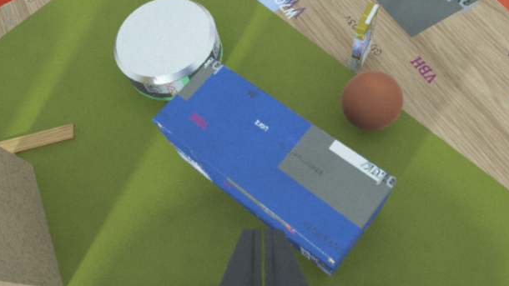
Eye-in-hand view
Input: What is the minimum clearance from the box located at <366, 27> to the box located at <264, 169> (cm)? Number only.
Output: 8.2
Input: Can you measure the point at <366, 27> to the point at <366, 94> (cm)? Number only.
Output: 4.7
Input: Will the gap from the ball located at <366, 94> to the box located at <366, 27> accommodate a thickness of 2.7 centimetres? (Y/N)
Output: N
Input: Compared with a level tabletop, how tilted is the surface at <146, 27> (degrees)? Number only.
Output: 0
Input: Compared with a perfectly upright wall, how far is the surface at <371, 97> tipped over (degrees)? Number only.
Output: 65
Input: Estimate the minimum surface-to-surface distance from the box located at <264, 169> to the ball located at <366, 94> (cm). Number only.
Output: 3.5
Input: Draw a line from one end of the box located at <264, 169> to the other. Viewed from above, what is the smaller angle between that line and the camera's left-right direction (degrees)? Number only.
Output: 40
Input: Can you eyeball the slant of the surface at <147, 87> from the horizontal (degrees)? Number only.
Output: 90
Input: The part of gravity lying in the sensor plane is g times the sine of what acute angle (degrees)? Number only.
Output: 25
